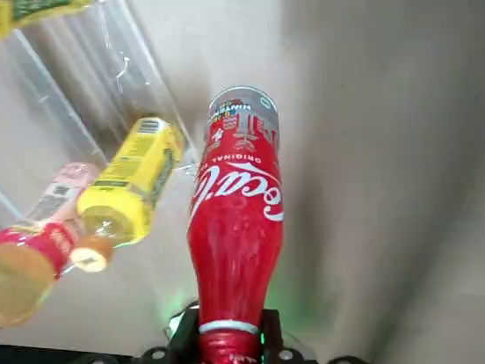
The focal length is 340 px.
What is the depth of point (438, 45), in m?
0.351
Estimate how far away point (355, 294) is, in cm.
62.2
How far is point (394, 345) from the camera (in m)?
0.720
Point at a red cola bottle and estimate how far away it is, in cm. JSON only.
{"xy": [235, 235], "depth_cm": 15.2}
